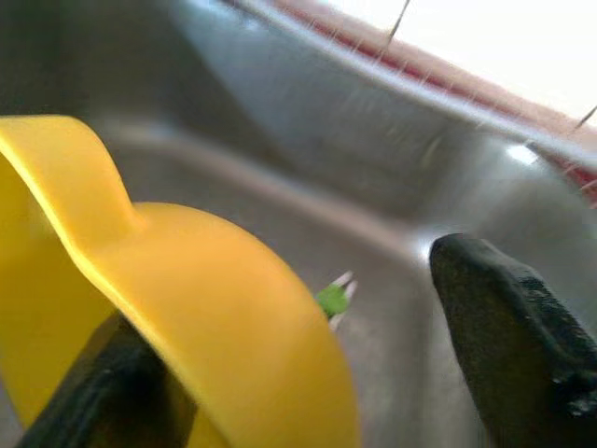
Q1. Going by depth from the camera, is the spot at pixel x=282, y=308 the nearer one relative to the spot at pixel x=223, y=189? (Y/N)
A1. Y

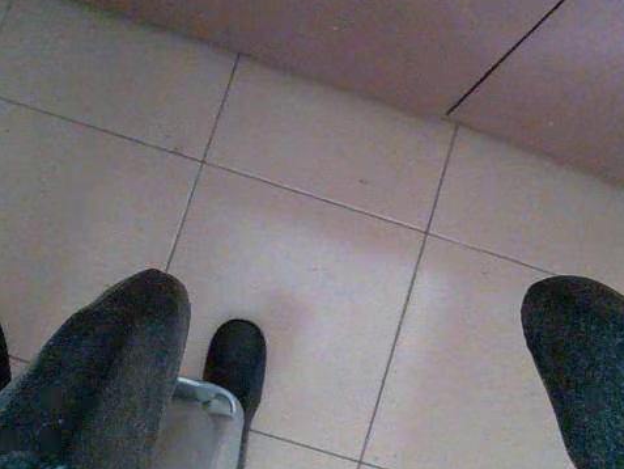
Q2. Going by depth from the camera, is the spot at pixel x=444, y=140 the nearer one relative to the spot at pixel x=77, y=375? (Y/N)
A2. N

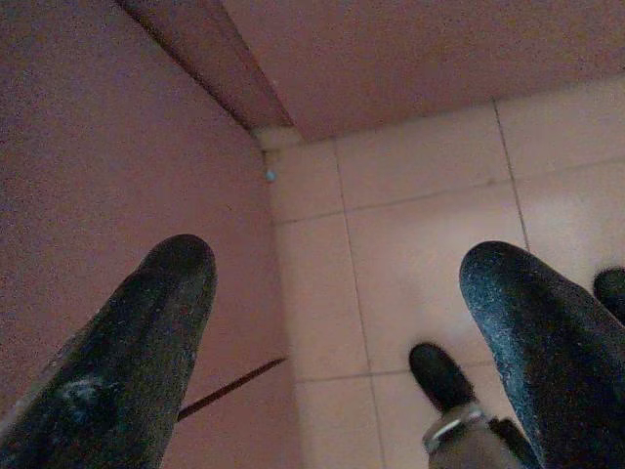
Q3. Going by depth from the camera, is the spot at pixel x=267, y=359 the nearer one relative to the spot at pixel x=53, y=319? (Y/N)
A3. N

